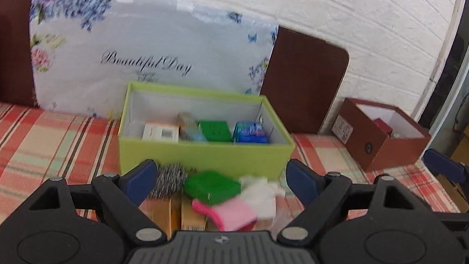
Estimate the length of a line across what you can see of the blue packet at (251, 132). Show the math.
Actual size ≈ 6.1 cm
Edges: (233, 132), (265, 132)
Size in pixels = 265 - 233 = 32 px
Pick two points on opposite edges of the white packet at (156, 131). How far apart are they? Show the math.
Actual size ≈ 6.7 cm
Edges: (143, 130), (178, 134)
Size in pixels = √((178 - 143)² + (134 - 130)²) = 35 px
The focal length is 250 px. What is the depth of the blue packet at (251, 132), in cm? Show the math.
Depth = focal length × actual size / size in pixels = 250 × 6.1 / 32 = 47.7 cm
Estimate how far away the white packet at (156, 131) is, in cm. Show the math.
Depth = focal length × actual size / size in pixels = 250 × 6.7 / 35 = 47.9 cm
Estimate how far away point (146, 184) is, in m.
0.123
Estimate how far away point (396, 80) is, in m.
0.640
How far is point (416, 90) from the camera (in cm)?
69.1
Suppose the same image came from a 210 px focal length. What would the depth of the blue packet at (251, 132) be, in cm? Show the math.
Depth = focal length × actual size / size in pixels = 210 × 6.1 / 32 = 40.0 cm
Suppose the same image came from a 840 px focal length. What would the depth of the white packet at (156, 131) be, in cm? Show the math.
Depth = focal length × actual size / size in pixels = 840 × 6.7 / 35 = 160.8 cm
